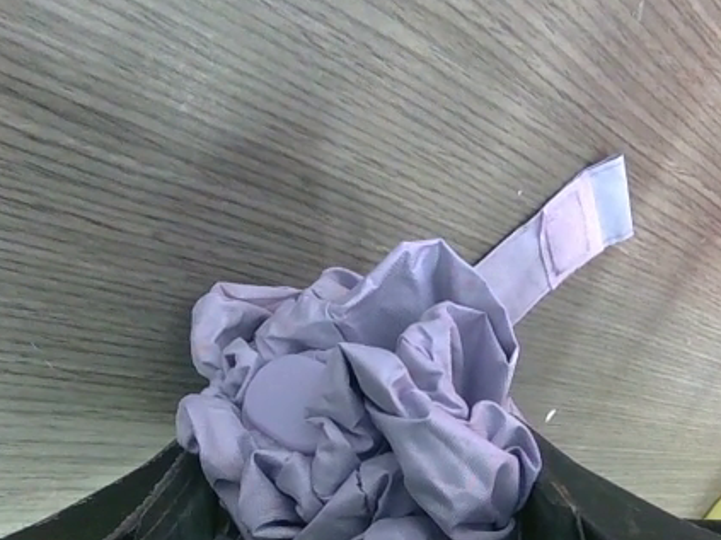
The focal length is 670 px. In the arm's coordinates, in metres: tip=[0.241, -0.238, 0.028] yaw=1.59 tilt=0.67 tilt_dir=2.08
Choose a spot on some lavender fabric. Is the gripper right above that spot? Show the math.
Lavender fabric: at (363, 443)
Where the gripper would land: (317, 382)
Error right in the picture ~ -0.018 m (measured in the arm's xy plane; from this camera angle, the point appears right of the landing spot)
Error up in the picture ~ 0.023 m (measured in the arm's xy plane; from this camera angle, the point appears below the landing spot)
Picture right, in the arm's axes = (cos(yaw), sin(yaw)) = (cos(1.59), sin(1.59)) = (-0.019, 1.000)
Picture up, in the arm's axes = (-sin(yaw), cos(yaw)) = (-1.000, -0.019)
Move = error right * picture right + error up * picture up = -0.018 * (-0.019, 1.000) + 0.023 * (-1.000, -0.019) = (-0.023, -0.018) m
New position = tip + move = (0.241, -0.238) + (-0.023, -0.018) = (0.218, -0.256) m
Length of the move = sqrt((-0.023)**2 + (-0.018)**2) = 0.029 m
Lined up (within 0.02 m)? 0.029 >= 0.02, so no
